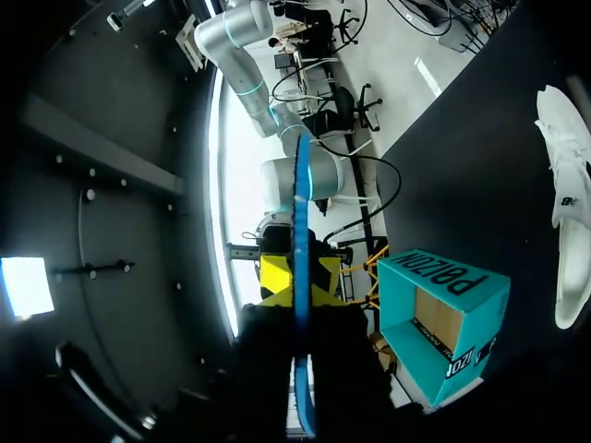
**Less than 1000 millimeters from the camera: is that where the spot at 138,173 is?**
No

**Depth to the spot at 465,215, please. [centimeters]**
Around 32.8 centimeters

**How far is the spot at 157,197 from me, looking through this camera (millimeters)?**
Around 2644 millimeters

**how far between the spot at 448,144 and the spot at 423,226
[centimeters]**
Around 27.6 centimeters

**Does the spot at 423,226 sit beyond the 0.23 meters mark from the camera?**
Yes

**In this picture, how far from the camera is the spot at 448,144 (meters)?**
Around 0.345 meters

